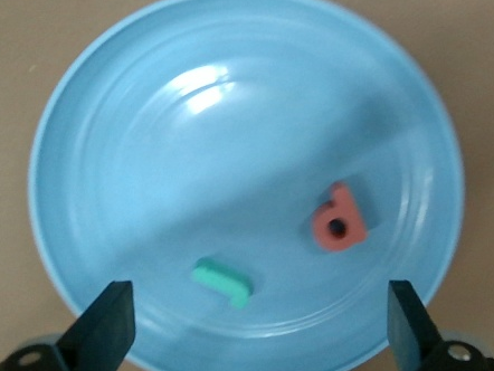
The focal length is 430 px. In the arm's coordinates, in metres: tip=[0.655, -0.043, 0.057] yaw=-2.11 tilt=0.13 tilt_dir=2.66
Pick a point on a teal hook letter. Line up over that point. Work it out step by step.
Teal hook letter: pixel (225, 278)
Going straight down, the gripper lands at: (268, 224)
Error right in the image ≈ -0.022 m
Error up in the image ≈ -0.027 m
Image right, in the arm's axes = (cos(yaw), sin(yaw)) = (cos(-2.11), sin(-2.11)) = (-0.513, -0.858)
Image up, in the arm's axes = (-sin(yaw), cos(yaw)) = (0.858, -0.513)
Move = error right × image right + error up × image up = -0.022 × (-0.513, -0.858) + (-0.027) × (0.858, -0.513) = (-0.012, 0.033) m
Target = tip + move = (0.655, -0.043) + (-0.012, 0.033) = (0.643, -0.010) m
Distance to move = √((-0.012)² + 0.033²) = 0.035 m
Lined up before the move (within 0.02 m)? 0.035 ≥ 0.02, so no
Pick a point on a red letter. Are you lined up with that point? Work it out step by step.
Red letter: pixel (339, 223)
Going straight down, the gripper lands at: (268, 224)
Error right in the image ≈ 0.036 m
Error up in the image ≈ 0.000 m
Image right, in the arm's axes = (cos(yaw), sin(yaw)) = (cos(-2.11), sin(-2.11)) = (-0.513, -0.858)
Image up, in the arm's axes = (-sin(yaw), cos(yaw)) = (0.858, -0.513)
Move = error right × image right + error up × image up = 0.036 × (-0.513, -0.858) + 0.000 × (0.858, -0.513) = (-0.018, -0.031) m
Target = tip + move = (0.655, -0.043) + (-0.018, -0.031) = (0.637, -0.074) m
Distance to move = √((-0.018)² + (-0.031)²) = 0.036 m
Lined up (within 0.02 m)? 0.036 ≥ 0.02, so no
